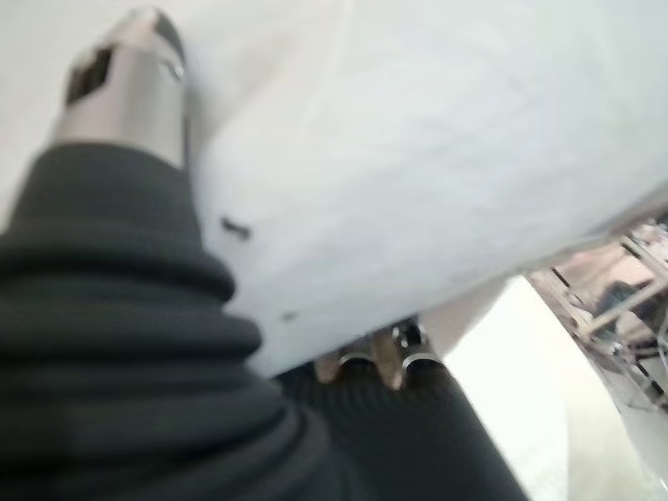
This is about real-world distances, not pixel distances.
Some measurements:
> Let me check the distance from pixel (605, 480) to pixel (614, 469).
1.4 inches
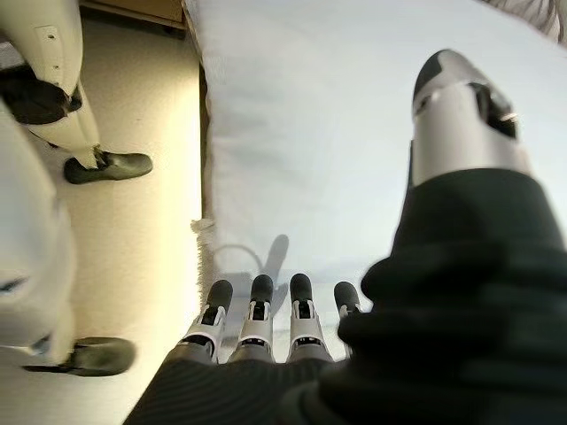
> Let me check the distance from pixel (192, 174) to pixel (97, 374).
18.7 inches
